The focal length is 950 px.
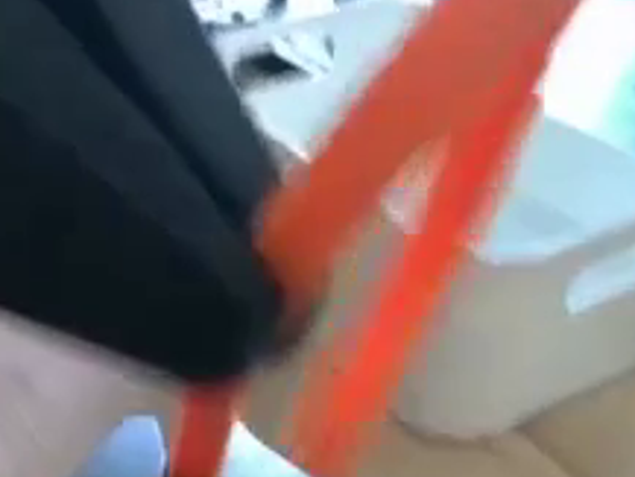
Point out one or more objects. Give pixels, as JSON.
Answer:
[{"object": "band", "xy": [200, 446]}]

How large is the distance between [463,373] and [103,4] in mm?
254

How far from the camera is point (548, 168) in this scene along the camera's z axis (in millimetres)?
431

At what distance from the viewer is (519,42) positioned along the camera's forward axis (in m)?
0.066

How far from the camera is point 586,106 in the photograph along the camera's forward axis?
263.3 centimetres

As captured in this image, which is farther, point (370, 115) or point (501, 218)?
point (501, 218)

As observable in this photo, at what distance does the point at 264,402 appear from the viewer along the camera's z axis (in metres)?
0.341

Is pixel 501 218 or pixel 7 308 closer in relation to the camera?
pixel 7 308

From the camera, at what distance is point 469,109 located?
0.066 meters

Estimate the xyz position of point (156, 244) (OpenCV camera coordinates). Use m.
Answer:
(-0.012, 0.000, 0.067)

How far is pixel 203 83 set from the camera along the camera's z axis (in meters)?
0.077

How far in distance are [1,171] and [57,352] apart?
30.1cm

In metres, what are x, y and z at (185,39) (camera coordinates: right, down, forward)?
(-0.011, -0.016, 0.079)

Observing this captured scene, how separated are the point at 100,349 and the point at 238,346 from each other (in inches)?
0.51

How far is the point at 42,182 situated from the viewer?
0.068 meters

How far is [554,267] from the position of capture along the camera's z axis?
0.970 feet
